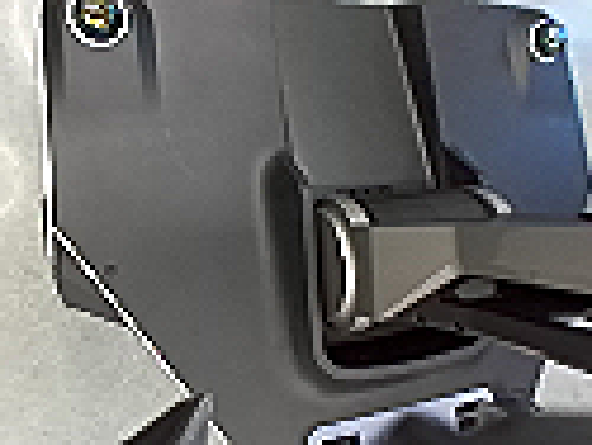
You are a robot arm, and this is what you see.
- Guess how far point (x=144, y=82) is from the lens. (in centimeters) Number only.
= 40.1
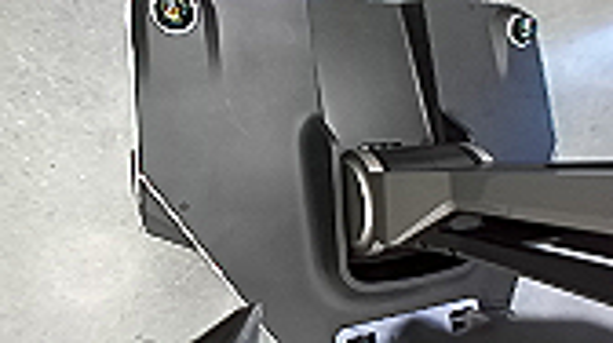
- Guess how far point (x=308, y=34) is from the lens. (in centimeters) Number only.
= 45.1
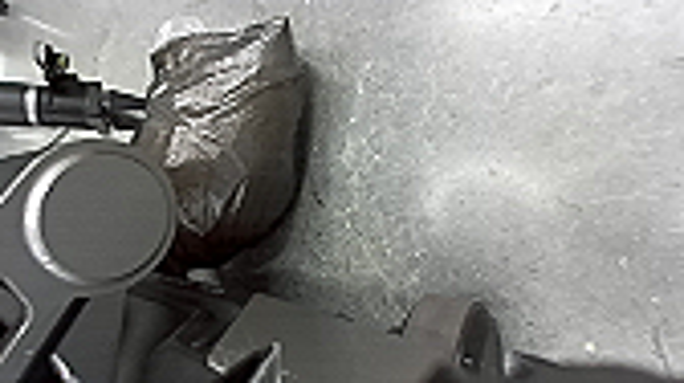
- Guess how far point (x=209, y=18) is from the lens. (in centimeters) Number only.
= 71.1
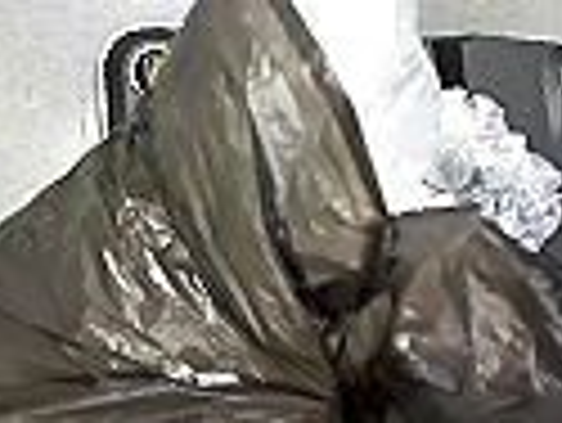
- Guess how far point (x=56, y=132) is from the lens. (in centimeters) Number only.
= 66.3
